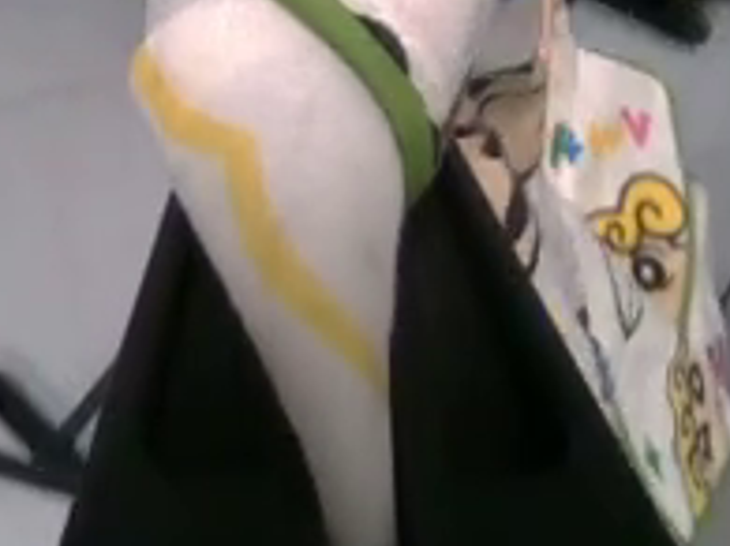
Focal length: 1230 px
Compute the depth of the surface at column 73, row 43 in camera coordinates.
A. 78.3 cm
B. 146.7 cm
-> B
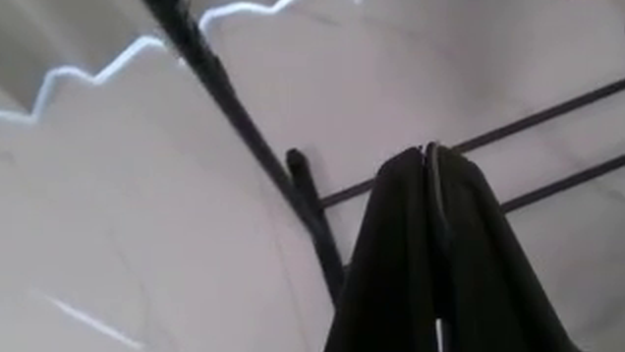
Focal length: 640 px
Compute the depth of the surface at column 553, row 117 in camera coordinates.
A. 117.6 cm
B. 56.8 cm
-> A
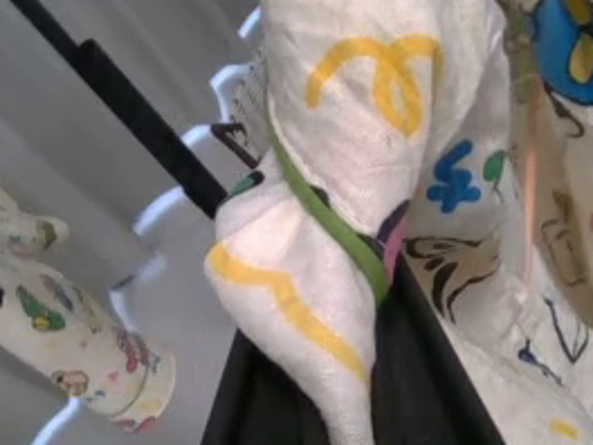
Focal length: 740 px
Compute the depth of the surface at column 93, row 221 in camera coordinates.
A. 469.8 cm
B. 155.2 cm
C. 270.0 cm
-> B
